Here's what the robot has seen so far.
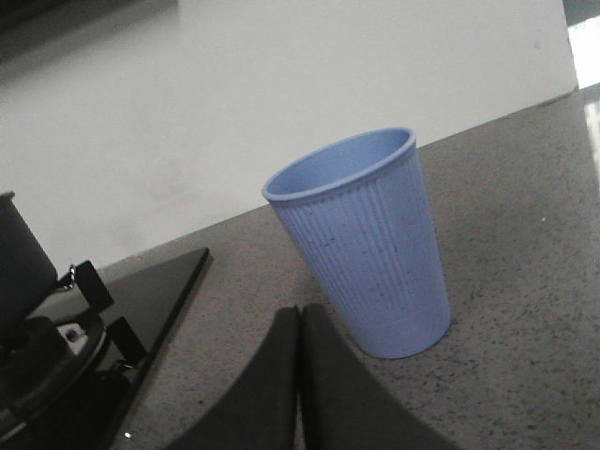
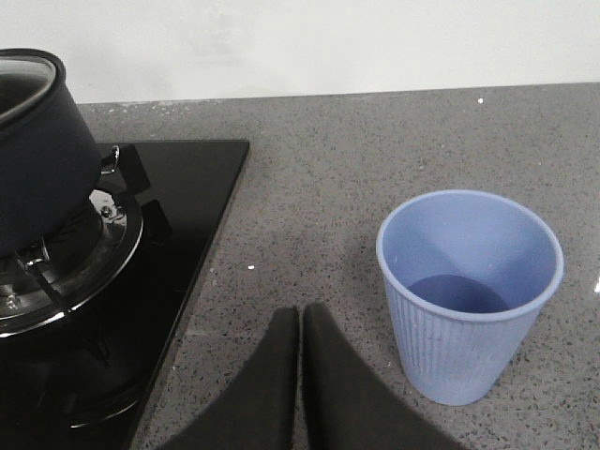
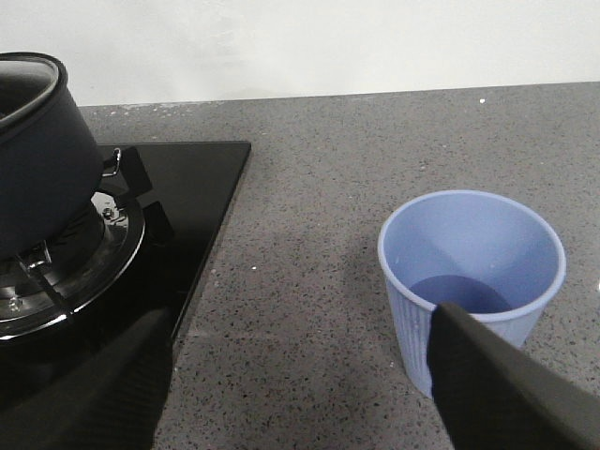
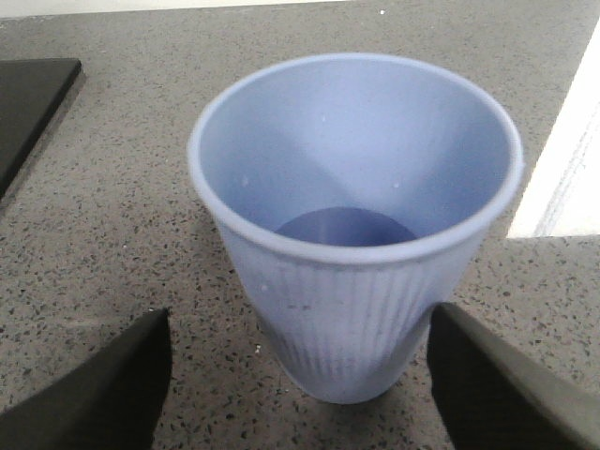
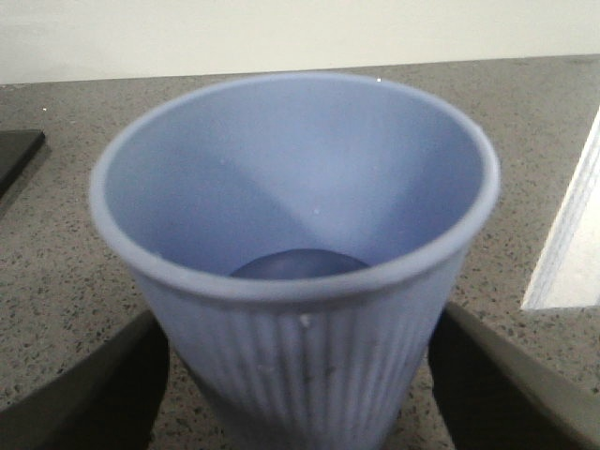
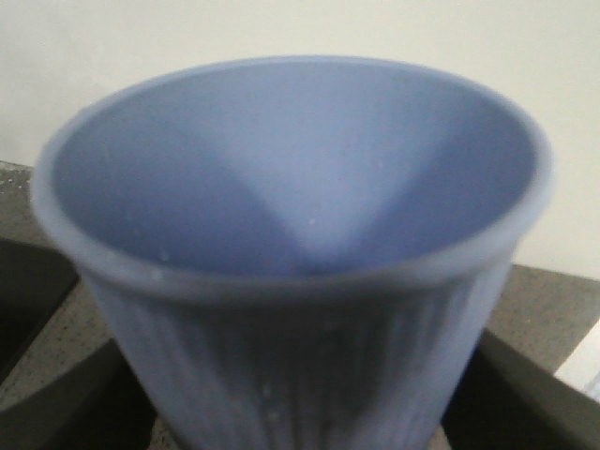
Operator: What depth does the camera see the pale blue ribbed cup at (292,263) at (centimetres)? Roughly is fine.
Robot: That's 15 cm.
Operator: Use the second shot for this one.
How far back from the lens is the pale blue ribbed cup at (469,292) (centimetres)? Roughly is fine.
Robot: The pale blue ribbed cup at (469,292) sits about 27 cm away.
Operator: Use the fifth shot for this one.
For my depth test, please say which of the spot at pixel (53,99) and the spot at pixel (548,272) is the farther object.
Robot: the spot at pixel (53,99)
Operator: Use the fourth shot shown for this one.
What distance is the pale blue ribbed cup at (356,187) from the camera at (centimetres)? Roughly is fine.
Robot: Roughly 17 cm from the viewpoint.
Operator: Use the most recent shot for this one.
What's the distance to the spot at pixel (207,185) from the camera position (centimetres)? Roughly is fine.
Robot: 13 cm.
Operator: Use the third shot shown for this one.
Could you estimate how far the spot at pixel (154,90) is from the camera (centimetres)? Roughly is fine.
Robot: The depth is 57 cm.
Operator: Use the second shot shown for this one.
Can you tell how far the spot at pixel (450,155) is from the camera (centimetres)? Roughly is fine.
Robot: About 43 cm from the camera.
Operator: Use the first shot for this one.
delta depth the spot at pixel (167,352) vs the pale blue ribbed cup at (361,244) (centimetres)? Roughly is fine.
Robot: 14 cm.
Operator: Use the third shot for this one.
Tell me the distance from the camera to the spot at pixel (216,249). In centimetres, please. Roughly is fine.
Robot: About 38 cm from the camera.
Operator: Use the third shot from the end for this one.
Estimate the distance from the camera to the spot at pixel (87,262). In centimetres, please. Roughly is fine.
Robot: The camera is 22 cm from the spot at pixel (87,262).
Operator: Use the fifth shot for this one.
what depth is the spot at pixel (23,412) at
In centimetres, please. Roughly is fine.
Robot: It's roughly 7 cm from the lens.
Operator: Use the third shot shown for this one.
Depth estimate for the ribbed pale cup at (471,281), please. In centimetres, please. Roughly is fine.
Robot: Estimated at 27 cm.
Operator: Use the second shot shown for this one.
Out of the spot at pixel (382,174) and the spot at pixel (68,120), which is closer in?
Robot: Looks like the spot at pixel (68,120).
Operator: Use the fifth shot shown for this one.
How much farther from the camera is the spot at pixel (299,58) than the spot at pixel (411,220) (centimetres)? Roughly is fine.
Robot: 28 cm farther.
